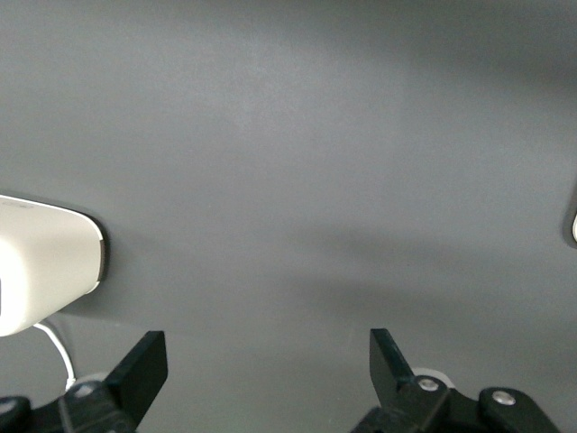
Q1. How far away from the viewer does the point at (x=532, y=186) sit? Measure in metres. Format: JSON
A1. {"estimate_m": 0.484}

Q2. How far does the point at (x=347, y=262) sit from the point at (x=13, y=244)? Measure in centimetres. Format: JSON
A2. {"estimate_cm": 42.2}

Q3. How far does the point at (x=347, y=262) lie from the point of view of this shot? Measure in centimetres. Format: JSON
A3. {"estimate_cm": 52.7}

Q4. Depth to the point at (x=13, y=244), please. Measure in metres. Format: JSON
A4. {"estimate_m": 0.390}

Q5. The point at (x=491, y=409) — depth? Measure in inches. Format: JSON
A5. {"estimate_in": 3.7}

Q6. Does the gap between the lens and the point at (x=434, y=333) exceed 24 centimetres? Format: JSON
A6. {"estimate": true}

